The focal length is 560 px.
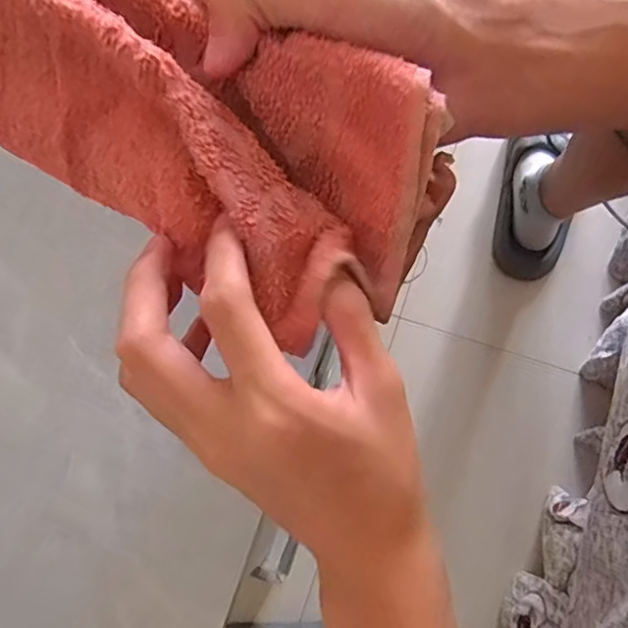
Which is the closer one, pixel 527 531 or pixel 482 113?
pixel 482 113

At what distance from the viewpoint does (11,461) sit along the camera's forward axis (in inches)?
13.56

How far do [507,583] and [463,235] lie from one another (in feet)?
1.558

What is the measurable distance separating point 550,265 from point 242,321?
67.3 centimetres

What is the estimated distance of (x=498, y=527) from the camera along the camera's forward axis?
72.1 centimetres

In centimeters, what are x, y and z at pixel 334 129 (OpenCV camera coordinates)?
(0.9, -7.0, 22.0)

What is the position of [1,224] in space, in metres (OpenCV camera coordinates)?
(-0.188, -0.054, 0.376)

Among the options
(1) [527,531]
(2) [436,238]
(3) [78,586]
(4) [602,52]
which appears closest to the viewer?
(4) [602,52]

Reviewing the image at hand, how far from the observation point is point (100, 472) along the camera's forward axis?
1.115 ft

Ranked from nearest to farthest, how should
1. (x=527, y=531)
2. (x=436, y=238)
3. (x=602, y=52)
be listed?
(x=602, y=52), (x=527, y=531), (x=436, y=238)

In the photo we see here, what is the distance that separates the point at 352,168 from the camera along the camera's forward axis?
22.6cm

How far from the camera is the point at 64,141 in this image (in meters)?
0.237

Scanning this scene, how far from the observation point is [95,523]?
332mm

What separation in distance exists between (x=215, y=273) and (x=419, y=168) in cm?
9.2

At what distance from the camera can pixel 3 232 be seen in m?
0.375

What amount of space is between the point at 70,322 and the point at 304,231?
0.659 ft

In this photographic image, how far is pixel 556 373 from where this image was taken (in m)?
0.749

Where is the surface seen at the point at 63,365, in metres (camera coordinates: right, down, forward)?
(-0.147, 0.032, 0.357)

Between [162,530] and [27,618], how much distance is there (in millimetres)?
76

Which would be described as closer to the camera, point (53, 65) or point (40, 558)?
point (53, 65)

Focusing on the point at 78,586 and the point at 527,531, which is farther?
the point at 527,531

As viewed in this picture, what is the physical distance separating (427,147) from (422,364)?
23.12 inches

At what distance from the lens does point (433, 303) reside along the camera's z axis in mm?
805
